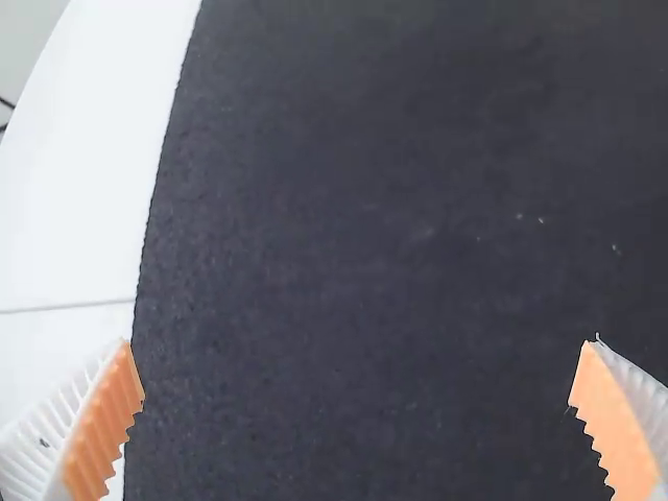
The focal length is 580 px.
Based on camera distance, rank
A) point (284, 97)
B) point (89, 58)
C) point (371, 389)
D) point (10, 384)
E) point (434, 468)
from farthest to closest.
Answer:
point (89, 58)
point (284, 97)
point (10, 384)
point (371, 389)
point (434, 468)

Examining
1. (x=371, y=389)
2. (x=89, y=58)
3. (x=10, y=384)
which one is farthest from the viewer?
(x=89, y=58)

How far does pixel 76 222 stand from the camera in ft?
1.54

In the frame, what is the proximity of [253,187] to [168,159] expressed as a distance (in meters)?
0.09

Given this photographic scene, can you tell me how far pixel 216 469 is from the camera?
337 millimetres

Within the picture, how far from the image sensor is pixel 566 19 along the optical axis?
50.8cm

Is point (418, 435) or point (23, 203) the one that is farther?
point (23, 203)

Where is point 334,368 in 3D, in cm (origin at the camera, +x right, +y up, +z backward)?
(-1.6, -6.9, -36.2)

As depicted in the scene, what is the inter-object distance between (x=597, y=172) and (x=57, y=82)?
1.991 feet

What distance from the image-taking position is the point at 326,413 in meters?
0.35

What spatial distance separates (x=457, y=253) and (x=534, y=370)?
0.322ft

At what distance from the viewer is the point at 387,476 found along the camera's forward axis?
1.064ft

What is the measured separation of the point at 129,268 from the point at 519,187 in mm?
311

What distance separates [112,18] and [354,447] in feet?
2.05

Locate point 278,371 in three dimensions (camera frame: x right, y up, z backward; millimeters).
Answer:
(-53, -71, -366)

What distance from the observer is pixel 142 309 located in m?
0.40

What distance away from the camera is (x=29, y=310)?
433mm

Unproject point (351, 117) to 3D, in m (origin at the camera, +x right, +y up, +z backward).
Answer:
(-0.007, 0.119, -0.466)

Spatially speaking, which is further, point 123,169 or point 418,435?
point 123,169

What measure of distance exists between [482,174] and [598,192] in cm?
9.2

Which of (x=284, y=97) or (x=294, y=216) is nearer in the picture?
(x=294, y=216)

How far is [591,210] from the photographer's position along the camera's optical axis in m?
0.40

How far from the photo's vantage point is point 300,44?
0.53 metres
